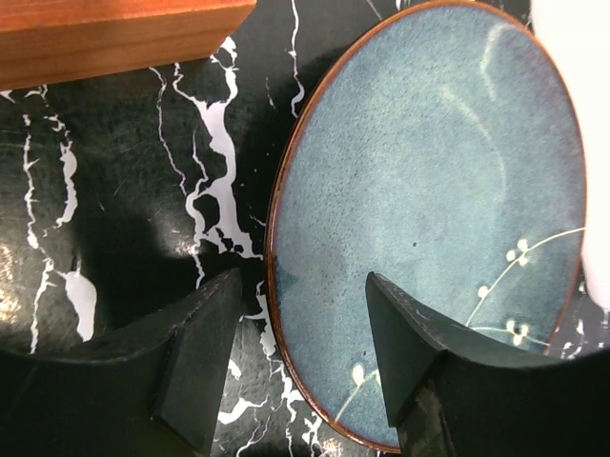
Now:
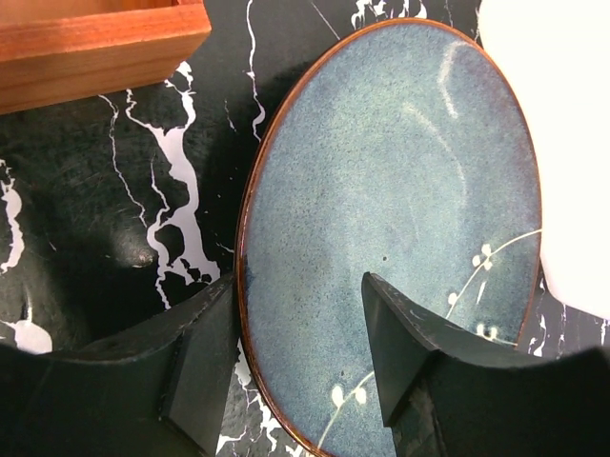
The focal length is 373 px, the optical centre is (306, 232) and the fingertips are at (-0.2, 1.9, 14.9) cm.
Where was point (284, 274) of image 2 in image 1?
[313, 249]
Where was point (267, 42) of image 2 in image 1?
[310, 22]
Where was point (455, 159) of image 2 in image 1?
[495, 149]
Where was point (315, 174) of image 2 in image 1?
[350, 154]
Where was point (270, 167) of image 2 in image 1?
[305, 142]
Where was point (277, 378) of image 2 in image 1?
[300, 349]
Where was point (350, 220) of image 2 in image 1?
[382, 203]
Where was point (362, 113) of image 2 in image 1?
[401, 96]
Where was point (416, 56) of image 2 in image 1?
[461, 40]
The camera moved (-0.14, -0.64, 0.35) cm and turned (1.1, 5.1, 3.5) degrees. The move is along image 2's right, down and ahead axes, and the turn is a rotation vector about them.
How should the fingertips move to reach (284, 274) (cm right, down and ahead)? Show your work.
Match in image 1: (313, 249)
Lens distortion: small
Corrected for the turn = (313, 249) rotated by (-1.1, -5.1, -3.5) degrees = (281, 257)
Parallax in y = 257 - 274 = -17 px
Pixels from centre = 257 - 232 = 25 px
Depth = (focal length * move down - pixels from centre * move ahead) / parallax = (373 * (-0.64) - 25 * 0.35) / (-17) = (-238.72 - 8.75) / (-17) = -247.47 / (-17) = 14.6 cm
Right of the camera = (x - centre x) * depth / focal length = (284 - 306) * 14.6 / 373 = -0.9 cm
Down from the camera = (y - centre y) * depth / focal length = (274 - 232) * 14.6 / 373 = 1.6 cm
From the fingertips = (right, down, depth) - fingertips = (-0.9, 1.6, 14.6) - (-0.2, 1.9, 14.9) = (-0.7, -0.3, -0.3) cm
Between the fingers? yes
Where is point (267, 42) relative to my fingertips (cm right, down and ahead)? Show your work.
Match in image 1: (310, 22)
Lens distortion: small, but the shift is too small to rely on once the turn is undone
Estimated depth ≈ 15.2 cm
Right of the camera = (x - centre x) * depth / focal length = (267 - 306) * 15.2 / 373 = -1.6 cm
Down from the camera = (y - centre y) * depth / focal length = (42 - 232) * 15.2 / 373 = -7.7 cm
From the fingertips = (right, down, depth) - fingertips = (-1.6, -7.7, 15.2) - (-0.2, 1.9, 14.9) = (-1.4, -9.6, 0.3) cm
Between the fingers? no
